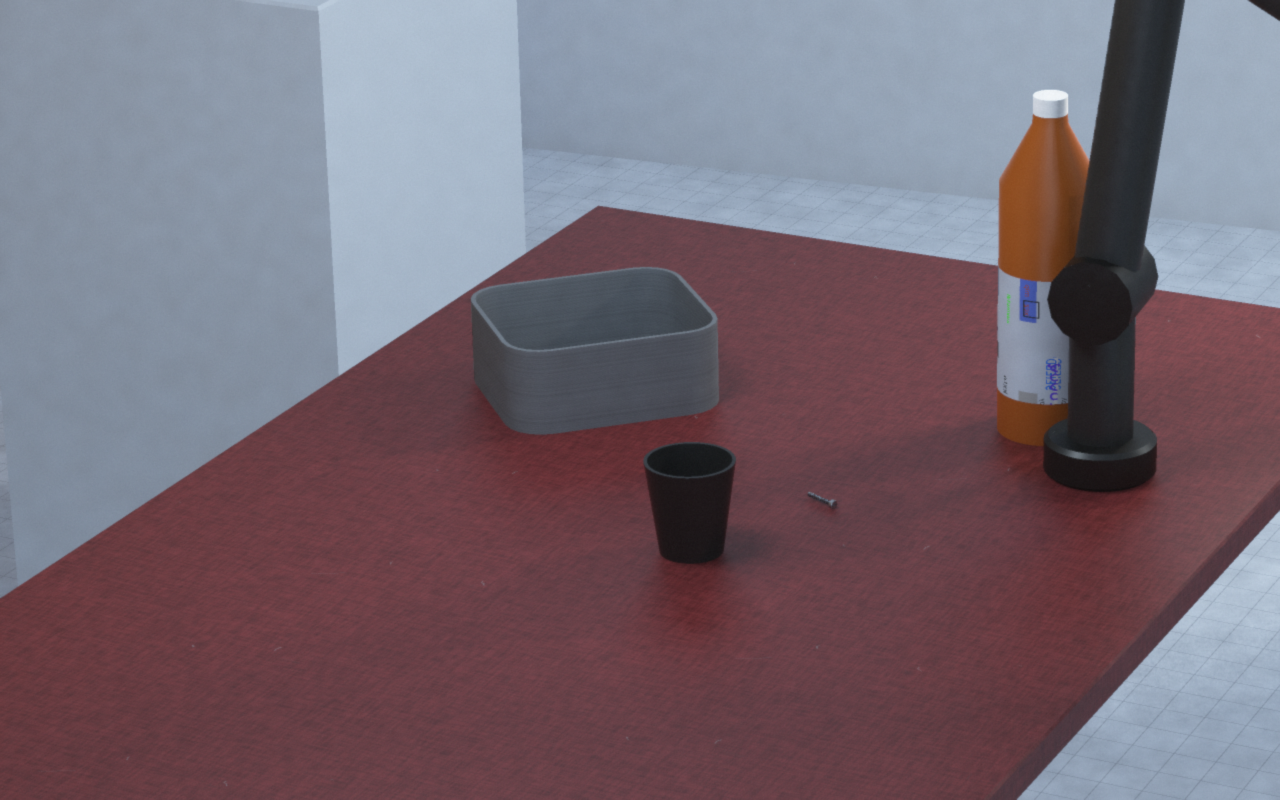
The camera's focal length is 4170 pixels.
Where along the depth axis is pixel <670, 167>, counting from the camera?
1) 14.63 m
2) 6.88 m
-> 2)
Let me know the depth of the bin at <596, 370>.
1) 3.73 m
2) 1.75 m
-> 1)
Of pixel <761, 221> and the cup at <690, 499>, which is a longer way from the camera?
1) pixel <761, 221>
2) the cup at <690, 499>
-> 1)
